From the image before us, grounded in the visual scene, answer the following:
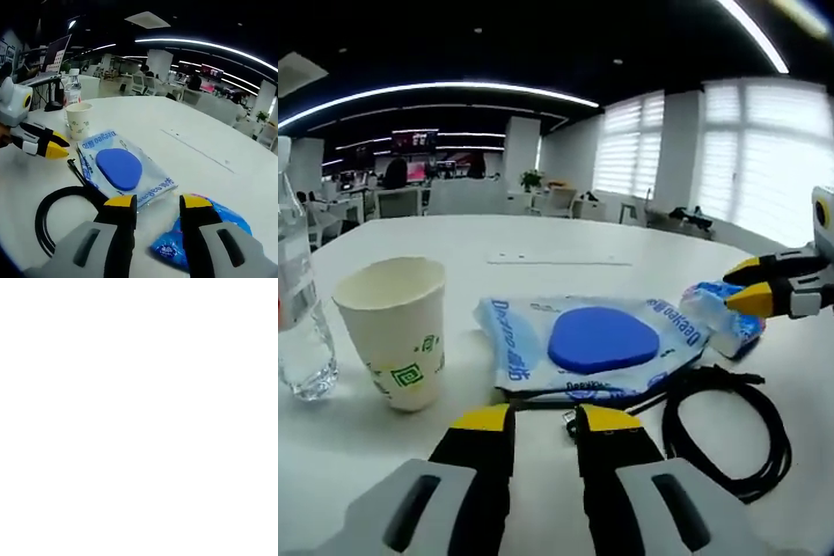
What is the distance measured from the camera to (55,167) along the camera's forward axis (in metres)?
0.209

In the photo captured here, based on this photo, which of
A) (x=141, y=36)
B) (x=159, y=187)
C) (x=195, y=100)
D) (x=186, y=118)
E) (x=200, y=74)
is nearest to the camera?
(x=159, y=187)

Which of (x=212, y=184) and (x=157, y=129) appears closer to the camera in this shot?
(x=212, y=184)

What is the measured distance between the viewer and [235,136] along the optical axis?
1.821 feet

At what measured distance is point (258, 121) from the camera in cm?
198.2

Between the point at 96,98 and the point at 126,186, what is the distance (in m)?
2.100

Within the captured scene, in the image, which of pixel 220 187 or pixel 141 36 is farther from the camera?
pixel 141 36

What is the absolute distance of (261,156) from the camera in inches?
15.67

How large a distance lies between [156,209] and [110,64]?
6069mm

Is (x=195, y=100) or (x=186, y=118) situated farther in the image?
(x=195, y=100)

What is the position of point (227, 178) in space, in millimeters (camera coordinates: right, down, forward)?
(230, 106, 251)

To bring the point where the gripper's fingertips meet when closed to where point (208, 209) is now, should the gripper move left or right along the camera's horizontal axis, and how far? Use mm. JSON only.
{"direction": "right", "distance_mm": 19}

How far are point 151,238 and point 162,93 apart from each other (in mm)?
3305

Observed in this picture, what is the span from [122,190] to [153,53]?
5761mm

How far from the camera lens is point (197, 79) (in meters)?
1.929

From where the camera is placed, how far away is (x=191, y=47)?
374.3 cm

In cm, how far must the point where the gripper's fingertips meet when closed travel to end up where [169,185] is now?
7.6

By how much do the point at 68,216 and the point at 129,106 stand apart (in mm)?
554

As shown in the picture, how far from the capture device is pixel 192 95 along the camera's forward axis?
1.944 meters

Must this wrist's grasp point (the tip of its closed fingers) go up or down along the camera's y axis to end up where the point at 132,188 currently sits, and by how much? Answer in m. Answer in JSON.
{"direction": "down", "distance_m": 0.025}

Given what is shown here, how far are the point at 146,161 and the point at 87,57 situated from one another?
6255 millimetres

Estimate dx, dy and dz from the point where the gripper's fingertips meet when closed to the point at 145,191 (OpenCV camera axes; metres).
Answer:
(-0.020, 0.027, 0.064)

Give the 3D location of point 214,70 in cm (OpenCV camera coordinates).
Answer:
(196.3, -189.8, 251.2)

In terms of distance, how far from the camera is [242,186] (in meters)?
0.223

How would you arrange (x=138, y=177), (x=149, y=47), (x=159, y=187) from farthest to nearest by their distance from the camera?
(x=149, y=47) > (x=138, y=177) > (x=159, y=187)

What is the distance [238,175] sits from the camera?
10.43 inches

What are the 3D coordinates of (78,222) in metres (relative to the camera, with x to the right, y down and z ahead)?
(-0.094, 0.119, 0.132)
